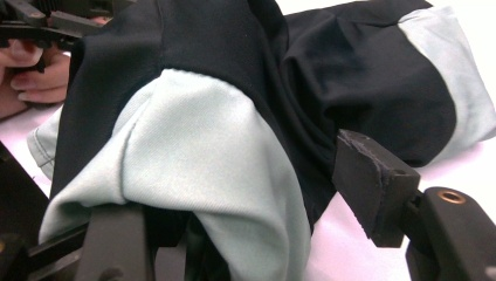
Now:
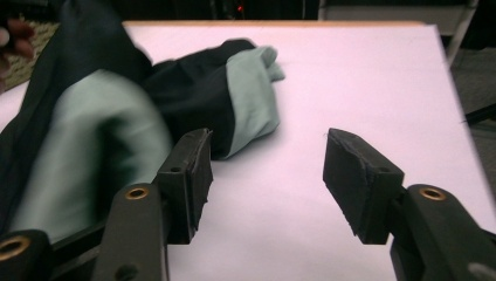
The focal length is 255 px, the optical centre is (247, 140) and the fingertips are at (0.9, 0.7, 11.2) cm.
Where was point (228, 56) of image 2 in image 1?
[401, 15]
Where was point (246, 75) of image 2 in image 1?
[445, 46]
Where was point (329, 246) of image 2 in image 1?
out of view
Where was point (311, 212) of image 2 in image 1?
out of view
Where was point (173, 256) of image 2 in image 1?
out of view
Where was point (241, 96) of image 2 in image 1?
[452, 80]
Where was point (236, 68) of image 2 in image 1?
[425, 33]
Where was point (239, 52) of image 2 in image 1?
[415, 10]
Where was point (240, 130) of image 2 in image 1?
[458, 135]
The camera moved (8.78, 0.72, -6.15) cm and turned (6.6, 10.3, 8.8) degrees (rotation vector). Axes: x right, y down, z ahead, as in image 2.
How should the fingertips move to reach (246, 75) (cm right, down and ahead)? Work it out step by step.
Match in image 1: (445, 46)
Lens distortion: small
With the camera's turn undone = (445, 46) rotated by (-6.6, -10.3, -8.8) degrees = (363, 64)
Shift in x = 363 - 246 = 117 px
Pixels from centre = 363 - 247 = 116 px
Depth = (focal length * move right - pixels from centre * move ahead) / shift = (255 * 8.78 - 116 * (-6.15)) / 117 = (2238.9 - (-713.4)) / 117 = 2952.3 / 117 = 25.2 cm
Right of the camera = (x - centre x) * depth / focal length = (246 - 247) * 25.2 / 255 = -0.1 cm
Down from the camera = (y - centre y) * depth / focal length = (75 - 140) * 25.2 / 255 = -6.4 cm
Offset = (right, down, depth) - fingertips = (-0.1, -6.4, 25.2) - (0.9, 0.7, 11.2) = (-1.0, -7.1, 14.0) cm
Between the fingers? no
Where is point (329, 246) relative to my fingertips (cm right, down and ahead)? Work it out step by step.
Match in image 1: out of view, so can't triangulate
Estimated depth ~ 16.2 cm
Right of the camera = (x - centre x) * depth / focal length = (329 - 247) * 16.2 / 255 = 5.2 cm
Down from the camera = (y - centre y) * depth / focal length = (246 - 140) * 16.2 / 255 = 6.7 cm
Offset = (right, down, depth) - fingertips = (5.2, 6.7, 16.2) - (0.9, 0.7, 11.2) = (4.3, 6.0, 5.0) cm
Between the fingers? no
